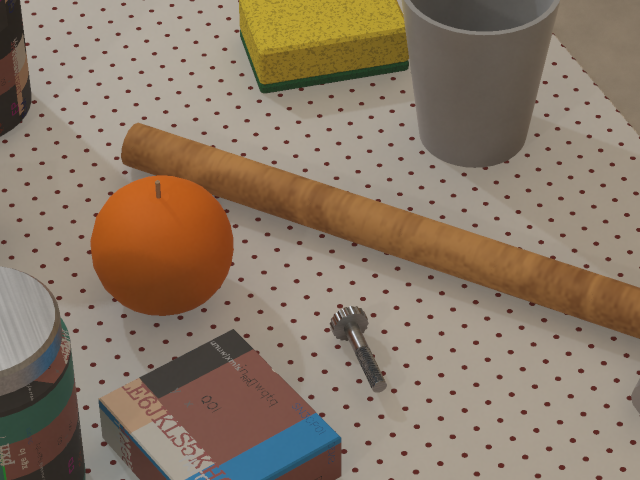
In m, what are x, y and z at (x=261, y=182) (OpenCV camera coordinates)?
(-0.031, -0.031, 1.190)

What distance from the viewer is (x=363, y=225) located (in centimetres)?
117.0

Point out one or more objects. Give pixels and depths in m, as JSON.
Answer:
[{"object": "box", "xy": [218, 420], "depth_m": 1.058}]

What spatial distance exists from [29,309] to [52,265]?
0.617 feet

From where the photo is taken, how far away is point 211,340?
109.6 cm

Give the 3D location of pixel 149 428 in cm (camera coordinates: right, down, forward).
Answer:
(-8.1, 8.9, 105.4)

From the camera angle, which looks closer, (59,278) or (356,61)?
(59,278)

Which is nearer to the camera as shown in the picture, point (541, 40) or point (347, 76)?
point (541, 40)

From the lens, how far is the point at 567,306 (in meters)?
1.14

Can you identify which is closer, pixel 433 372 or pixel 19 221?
pixel 433 372

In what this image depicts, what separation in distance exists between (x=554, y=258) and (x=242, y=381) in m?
0.20

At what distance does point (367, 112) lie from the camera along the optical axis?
126.9cm

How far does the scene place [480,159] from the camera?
122.9 cm

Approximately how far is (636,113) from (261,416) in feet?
4.21

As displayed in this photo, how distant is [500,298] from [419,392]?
80 mm

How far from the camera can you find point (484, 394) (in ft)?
3.64

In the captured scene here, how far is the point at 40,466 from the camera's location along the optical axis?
1.01m

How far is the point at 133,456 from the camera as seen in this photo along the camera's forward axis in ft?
3.48
